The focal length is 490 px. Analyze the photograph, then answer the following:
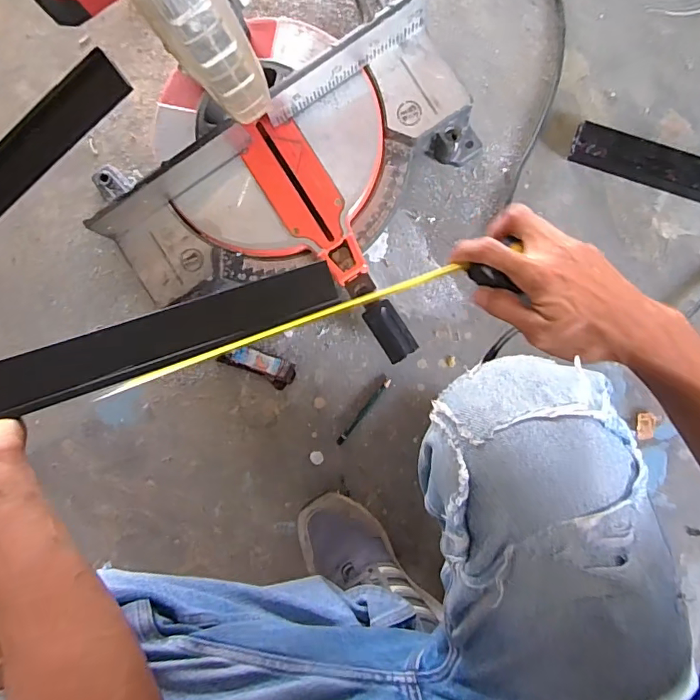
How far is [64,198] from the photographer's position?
2.154 feet

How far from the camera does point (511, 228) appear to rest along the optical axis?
15.87 inches

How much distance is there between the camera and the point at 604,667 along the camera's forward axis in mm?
285

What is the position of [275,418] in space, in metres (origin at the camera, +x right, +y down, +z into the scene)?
(-0.100, 0.092, 0.652)

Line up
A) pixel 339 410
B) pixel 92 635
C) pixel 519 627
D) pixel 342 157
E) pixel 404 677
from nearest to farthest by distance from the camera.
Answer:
pixel 519 627
pixel 92 635
pixel 404 677
pixel 342 157
pixel 339 410

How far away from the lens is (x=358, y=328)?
638 millimetres

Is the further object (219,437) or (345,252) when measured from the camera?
(219,437)

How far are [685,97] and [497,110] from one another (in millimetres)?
227

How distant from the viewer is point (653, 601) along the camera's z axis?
0.281m

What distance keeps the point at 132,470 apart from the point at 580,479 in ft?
1.983

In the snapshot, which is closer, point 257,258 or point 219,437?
point 257,258

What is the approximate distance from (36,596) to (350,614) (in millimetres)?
315

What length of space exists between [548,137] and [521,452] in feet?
1.671

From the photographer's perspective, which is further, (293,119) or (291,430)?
(291,430)

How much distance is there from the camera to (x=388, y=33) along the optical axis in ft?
1.704

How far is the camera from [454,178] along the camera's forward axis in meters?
0.620

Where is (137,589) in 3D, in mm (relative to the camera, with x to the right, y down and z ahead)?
(-183, 205, 417)

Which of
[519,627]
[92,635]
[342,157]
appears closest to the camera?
[519,627]

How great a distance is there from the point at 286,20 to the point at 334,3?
0.109 m

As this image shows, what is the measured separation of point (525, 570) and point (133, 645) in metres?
0.277

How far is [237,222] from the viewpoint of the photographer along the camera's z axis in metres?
0.574

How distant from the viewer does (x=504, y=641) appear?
0.311 metres

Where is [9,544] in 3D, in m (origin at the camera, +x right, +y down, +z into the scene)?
(-0.223, 0.127, 0.318)
